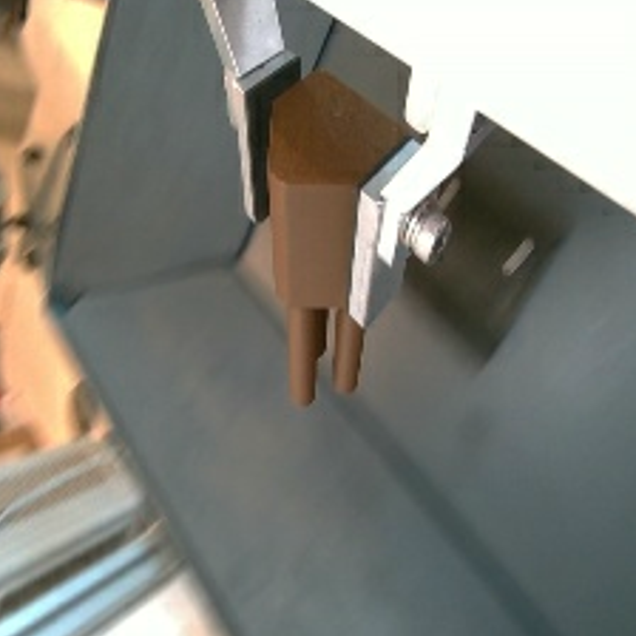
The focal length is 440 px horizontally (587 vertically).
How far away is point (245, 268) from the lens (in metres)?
0.563

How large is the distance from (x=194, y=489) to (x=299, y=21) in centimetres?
38.6

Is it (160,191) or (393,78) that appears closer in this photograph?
(393,78)

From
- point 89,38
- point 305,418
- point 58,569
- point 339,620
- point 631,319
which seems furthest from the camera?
point 89,38

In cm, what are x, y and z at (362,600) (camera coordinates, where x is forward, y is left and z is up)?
(41.2, -4.1, -19.9)

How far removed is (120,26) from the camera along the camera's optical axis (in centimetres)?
45.2

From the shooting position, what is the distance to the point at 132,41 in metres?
0.458

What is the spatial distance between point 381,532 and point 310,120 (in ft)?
1.219

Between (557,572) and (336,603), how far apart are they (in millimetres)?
199

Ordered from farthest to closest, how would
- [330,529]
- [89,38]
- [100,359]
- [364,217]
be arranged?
1. [89,38]
2. [100,359]
3. [330,529]
4. [364,217]

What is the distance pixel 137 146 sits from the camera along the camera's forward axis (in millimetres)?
498

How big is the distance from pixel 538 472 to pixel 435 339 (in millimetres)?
127

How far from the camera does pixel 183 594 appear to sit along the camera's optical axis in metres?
0.496

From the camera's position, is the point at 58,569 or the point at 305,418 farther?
the point at 58,569

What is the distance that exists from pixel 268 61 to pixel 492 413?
14.08 inches

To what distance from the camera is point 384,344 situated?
471 mm

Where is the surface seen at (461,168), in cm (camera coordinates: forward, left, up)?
(41.4, -13.1, 10.3)

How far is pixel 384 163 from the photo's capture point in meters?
0.119

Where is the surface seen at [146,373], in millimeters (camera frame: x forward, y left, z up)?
(510, 202, -49)

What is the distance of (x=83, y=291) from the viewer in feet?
1.824

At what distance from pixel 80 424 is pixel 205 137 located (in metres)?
1.994

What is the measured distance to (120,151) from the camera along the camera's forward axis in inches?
19.61
